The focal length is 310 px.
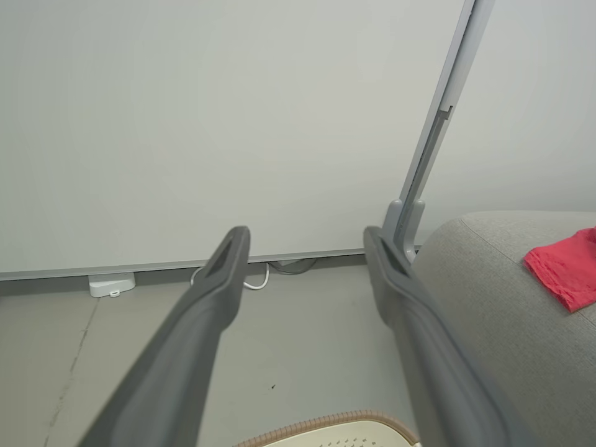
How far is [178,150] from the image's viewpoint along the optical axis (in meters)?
0.596

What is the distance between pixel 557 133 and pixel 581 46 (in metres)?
0.243

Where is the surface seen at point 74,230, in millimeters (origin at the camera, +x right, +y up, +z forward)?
(-448, -13, 624)

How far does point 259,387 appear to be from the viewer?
577mm

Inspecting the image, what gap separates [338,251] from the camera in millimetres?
859

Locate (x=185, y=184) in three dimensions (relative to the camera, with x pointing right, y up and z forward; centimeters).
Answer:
(-23.0, 8.2, 63.6)

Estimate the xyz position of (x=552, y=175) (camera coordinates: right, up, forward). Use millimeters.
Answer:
(854, 161, 942)

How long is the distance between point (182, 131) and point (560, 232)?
27.70 inches

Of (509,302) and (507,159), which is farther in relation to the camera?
(507,159)

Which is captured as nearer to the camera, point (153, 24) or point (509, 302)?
point (509, 302)

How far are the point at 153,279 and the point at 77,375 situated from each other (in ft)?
0.877

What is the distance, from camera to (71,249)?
644 mm

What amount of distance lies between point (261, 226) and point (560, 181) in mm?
1037

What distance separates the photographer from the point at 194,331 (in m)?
0.071

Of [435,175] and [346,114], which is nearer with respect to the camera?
[346,114]

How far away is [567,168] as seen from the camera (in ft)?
3.099

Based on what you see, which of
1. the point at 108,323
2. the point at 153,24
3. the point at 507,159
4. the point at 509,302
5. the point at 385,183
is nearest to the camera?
the point at 509,302

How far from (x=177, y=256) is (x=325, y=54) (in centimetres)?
54.4

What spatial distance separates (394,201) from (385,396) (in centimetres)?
47.2

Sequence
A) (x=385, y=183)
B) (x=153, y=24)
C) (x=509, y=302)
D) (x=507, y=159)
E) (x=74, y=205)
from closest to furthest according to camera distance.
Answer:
(x=509, y=302)
(x=153, y=24)
(x=74, y=205)
(x=385, y=183)
(x=507, y=159)

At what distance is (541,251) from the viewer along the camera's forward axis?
16.36 inches

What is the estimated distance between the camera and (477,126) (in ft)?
2.485

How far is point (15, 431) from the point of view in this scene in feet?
1.522
